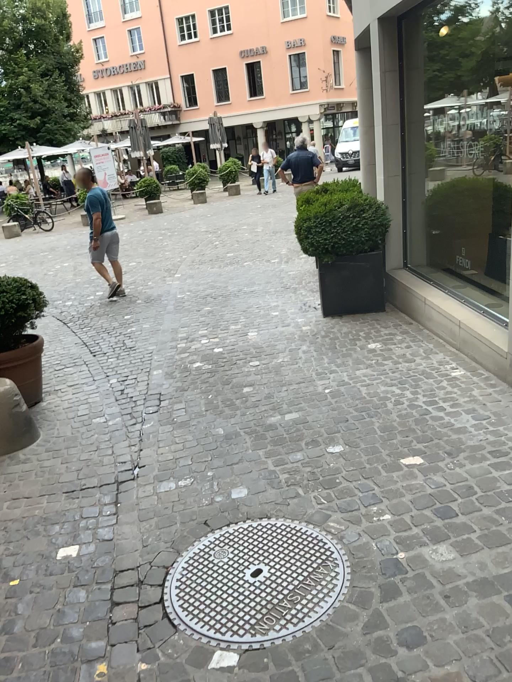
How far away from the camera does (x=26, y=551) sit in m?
2.54

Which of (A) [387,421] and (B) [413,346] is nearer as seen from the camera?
(A) [387,421]

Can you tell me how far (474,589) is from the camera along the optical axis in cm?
197

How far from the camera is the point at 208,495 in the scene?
9.30 ft

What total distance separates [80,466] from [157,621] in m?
1.41

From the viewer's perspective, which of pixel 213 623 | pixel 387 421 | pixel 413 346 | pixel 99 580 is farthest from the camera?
pixel 413 346

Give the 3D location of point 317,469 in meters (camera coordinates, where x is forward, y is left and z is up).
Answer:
(2.93, -0.32, -0.70)

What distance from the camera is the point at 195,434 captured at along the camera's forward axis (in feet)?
11.6

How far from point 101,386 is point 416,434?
257 centimetres

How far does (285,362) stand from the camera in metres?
4.50

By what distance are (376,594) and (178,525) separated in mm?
985

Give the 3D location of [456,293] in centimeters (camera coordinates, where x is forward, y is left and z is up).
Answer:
(461, -164, 33)

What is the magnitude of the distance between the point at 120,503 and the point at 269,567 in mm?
962

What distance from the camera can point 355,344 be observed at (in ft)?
15.4

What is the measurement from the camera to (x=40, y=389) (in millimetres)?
4516

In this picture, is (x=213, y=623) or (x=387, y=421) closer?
(x=213, y=623)

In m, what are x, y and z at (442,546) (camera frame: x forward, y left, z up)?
(2.21, -0.73, -0.83)

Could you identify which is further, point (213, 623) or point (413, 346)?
point (413, 346)

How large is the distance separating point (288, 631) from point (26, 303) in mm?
2986

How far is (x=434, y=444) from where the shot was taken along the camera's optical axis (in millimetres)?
2975

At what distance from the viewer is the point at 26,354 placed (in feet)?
12.7

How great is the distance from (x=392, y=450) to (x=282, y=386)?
1210 millimetres

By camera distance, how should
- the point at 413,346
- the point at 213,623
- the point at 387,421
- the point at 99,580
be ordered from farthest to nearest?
the point at 413,346
the point at 387,421
the point at 99,580
the point at 213,623
